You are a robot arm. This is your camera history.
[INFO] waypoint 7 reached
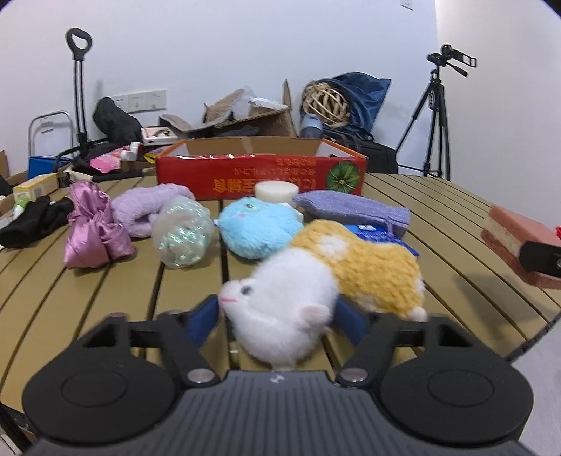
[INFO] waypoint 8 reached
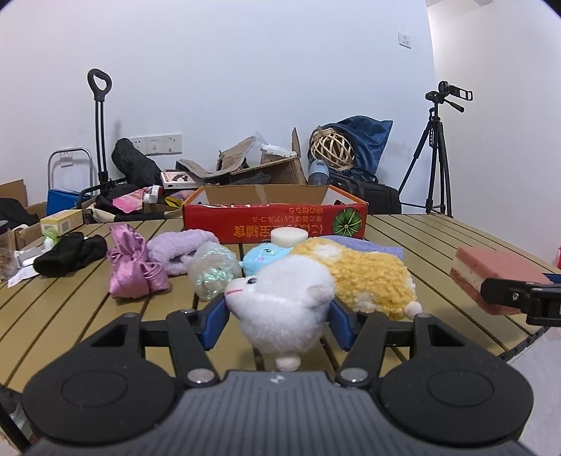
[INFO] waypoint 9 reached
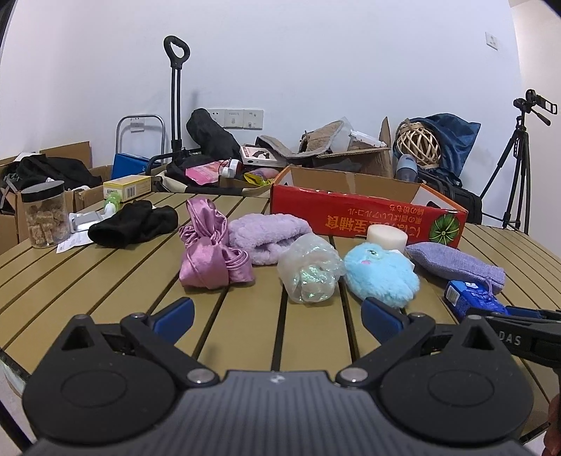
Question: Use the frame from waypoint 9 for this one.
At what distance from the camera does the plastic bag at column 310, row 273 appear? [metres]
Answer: Looks like 0.228 m.

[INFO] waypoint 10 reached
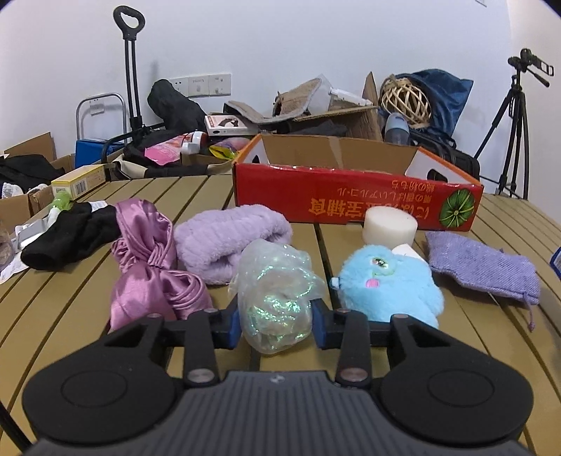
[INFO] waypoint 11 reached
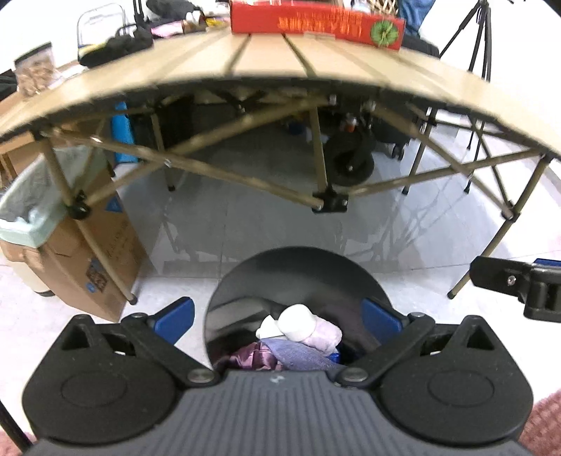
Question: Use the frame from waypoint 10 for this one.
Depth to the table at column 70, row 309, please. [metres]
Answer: It's roughly 0.174 m from the lens.

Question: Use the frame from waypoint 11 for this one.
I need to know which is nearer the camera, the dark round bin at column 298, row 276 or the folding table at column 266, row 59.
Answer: The folding table sits closer.

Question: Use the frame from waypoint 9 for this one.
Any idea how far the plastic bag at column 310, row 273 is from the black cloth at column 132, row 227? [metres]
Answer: I get 0.249 m.

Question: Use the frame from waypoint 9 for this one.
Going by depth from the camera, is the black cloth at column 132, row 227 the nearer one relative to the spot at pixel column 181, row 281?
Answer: Nope.

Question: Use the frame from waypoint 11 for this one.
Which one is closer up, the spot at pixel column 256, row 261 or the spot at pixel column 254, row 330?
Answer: The spot at pixel column 256, row 261, I think.

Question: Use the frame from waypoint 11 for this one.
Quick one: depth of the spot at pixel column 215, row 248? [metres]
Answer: Looks like 0.679 m.

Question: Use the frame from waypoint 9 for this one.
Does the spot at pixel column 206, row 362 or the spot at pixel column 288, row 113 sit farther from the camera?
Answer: It would be the spot at pixel column 288, row 113.

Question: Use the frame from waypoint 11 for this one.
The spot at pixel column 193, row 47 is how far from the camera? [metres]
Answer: The spot at pixel column 193, row 47 sits about 0.276 m away.

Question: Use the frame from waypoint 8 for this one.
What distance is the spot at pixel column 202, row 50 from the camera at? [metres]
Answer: The depth is 0.959 m.

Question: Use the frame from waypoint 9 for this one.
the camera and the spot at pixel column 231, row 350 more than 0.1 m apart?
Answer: Yep.

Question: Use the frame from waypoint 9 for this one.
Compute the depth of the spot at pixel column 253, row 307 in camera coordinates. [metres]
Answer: Somewhere near 0.235 m.

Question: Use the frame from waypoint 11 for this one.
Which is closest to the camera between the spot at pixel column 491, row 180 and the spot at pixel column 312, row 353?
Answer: The spot at pixel column 312, row 353, by the look of it.

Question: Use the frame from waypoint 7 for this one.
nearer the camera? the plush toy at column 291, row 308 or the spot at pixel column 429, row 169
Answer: The plush toy at column 291, row 308 is nearer.

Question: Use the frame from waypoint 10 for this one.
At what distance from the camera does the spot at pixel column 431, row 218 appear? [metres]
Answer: The spot at pixel column 431, row 218 sits about 0.298 m away.

